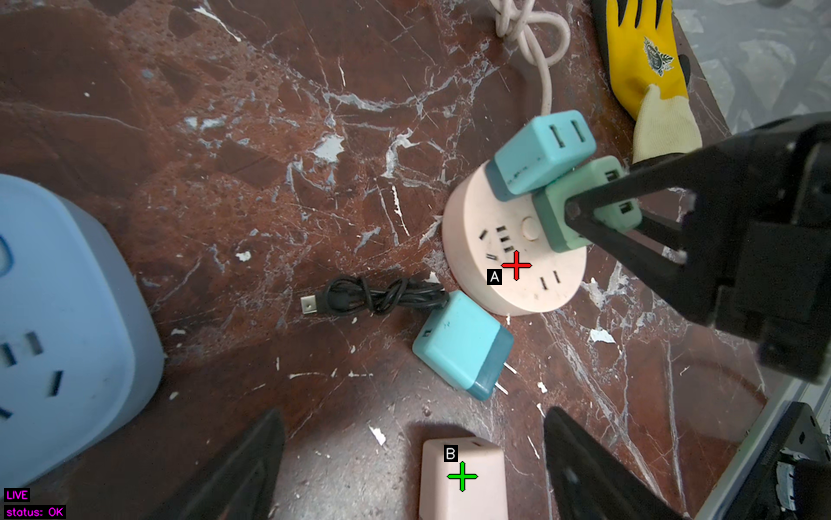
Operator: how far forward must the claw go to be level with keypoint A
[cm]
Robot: 9.8 centimeters.
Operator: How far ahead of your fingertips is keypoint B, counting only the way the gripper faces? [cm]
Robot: 2.0 centimeters.
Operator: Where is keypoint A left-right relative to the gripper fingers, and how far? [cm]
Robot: 6.5 centimeters right.
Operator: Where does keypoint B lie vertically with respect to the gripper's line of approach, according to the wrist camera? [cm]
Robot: 6.6 centimeters down.
